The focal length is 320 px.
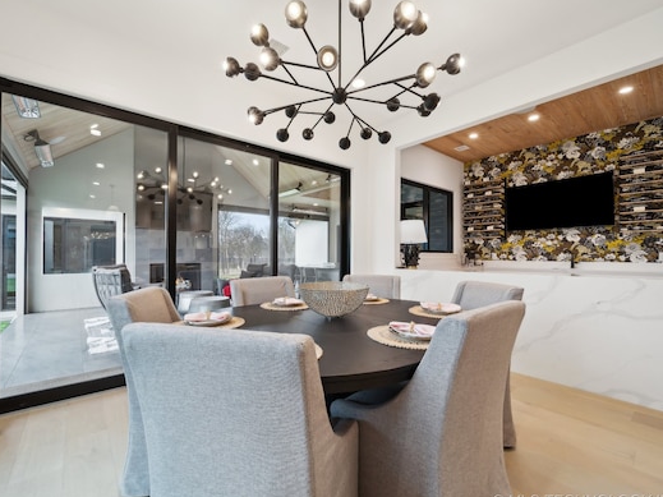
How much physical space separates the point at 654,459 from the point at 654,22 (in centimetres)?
276

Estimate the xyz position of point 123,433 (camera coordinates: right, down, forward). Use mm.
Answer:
(-1221, 1081, 1824)

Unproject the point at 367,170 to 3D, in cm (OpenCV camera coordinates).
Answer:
(47, -105, 432)

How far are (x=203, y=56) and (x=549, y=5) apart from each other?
2614 millimetres

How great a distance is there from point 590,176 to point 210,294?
458cm

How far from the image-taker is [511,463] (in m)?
1.70

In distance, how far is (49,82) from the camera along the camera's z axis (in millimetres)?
2037

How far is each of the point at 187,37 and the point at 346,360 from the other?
2.73 metres

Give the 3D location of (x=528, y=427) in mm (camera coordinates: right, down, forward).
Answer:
(1200, 1095, 2047)

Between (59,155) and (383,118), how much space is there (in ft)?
10.6

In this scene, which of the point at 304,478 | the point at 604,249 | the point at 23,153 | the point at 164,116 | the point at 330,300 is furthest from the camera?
the point at 604,249

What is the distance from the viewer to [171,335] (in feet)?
2.37

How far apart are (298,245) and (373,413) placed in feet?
9.40

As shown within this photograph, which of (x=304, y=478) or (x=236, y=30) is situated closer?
(x=304, y=478)

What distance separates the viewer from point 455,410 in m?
0.98

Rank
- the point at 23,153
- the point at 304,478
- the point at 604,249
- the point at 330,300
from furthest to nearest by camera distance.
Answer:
the point at 604,249 → the point at 23,153 → the point at 330,300 → the point at 304,478

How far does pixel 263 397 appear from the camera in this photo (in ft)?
2.26

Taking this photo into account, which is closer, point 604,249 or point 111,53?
point 111,53

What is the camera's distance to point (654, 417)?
7.25ft

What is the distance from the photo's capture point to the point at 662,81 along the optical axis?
9.46 feet

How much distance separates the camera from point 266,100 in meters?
3.31

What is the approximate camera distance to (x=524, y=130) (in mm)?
3880

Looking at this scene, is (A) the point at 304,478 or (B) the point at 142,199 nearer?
(A) the point at 304,478
